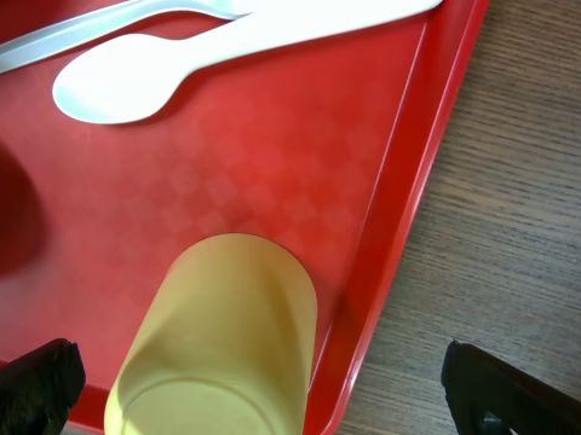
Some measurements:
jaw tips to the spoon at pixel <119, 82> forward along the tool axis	10 cm.
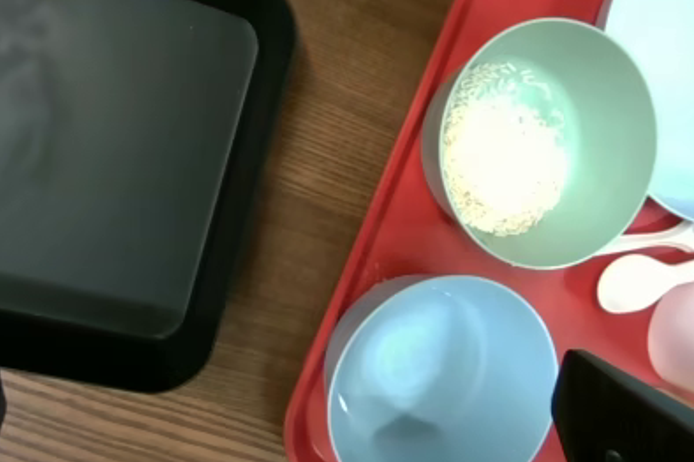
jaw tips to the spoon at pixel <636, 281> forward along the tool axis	20 cm.
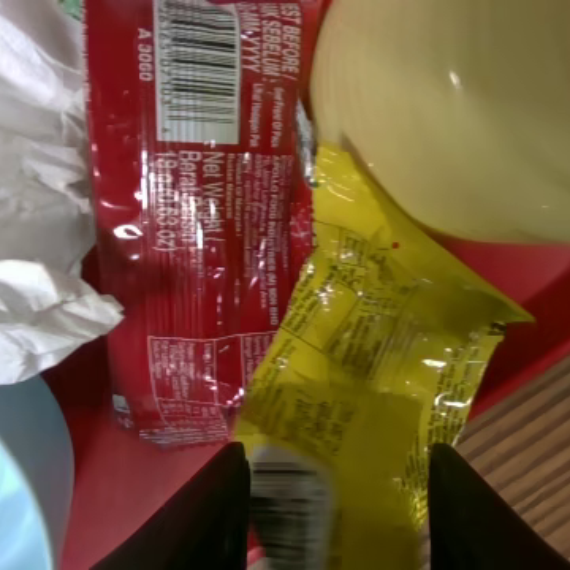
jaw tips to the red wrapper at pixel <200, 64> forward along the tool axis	4 cm.
